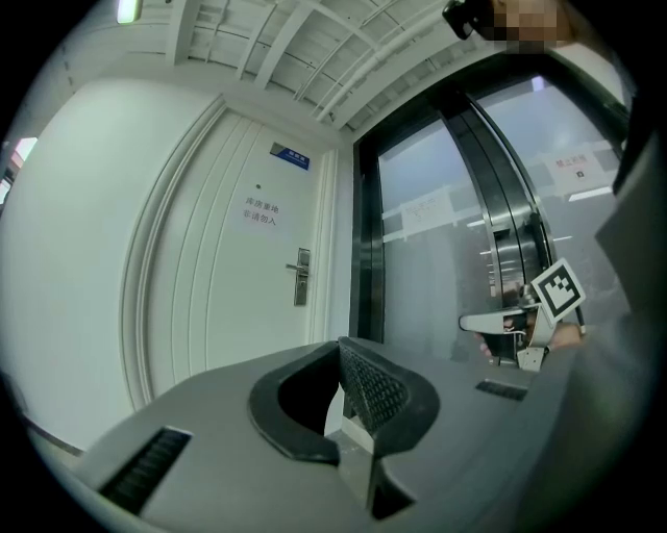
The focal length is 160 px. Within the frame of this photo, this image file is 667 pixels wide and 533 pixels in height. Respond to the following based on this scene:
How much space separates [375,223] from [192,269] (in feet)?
3.868

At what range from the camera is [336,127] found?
4.082 ft

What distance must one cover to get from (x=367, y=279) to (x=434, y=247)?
19.07 inches

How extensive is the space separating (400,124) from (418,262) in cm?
123.8

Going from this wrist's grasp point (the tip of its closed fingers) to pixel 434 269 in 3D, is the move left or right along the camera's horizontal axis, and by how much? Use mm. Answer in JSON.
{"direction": "right", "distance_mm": 536}

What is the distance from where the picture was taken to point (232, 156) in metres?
0.699

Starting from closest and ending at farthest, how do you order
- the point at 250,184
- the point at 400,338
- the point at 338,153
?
the point at 250,184
the point at 400,338
the point at 338,153

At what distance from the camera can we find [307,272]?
920 millimetres

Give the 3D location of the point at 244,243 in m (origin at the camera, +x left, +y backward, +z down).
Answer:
(0.461, -0.720, -0.110)

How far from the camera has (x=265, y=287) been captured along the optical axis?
2.496 feet

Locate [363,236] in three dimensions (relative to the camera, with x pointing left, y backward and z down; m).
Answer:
(-0.199, -1.131, -0.207)

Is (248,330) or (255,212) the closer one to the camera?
(248,330)

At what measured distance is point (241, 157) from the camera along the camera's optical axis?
0.731 metres

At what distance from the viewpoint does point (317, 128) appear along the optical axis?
43.40 inches

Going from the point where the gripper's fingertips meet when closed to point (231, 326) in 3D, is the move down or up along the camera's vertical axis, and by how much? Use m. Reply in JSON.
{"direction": "down", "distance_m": 0.236}

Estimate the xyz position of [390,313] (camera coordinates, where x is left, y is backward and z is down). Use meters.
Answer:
(-0.352, -0.967, 0.320)

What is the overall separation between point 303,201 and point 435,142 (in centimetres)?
102.4

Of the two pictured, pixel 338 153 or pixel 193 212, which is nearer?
pixel 193 212

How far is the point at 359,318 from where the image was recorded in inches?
38.95

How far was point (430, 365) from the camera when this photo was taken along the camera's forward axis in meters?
0.067

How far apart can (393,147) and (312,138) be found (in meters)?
0.698

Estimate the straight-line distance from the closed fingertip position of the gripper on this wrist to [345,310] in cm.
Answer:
95.3

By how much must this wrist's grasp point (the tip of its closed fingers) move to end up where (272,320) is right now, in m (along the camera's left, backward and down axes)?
(0.338, -0.648, 0.234)

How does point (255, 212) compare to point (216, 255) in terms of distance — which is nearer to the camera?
point (216, 255)

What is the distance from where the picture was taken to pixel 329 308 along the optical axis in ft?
3.101

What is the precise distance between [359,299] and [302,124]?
1433mm

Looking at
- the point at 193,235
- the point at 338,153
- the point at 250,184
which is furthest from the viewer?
the point at 338,153
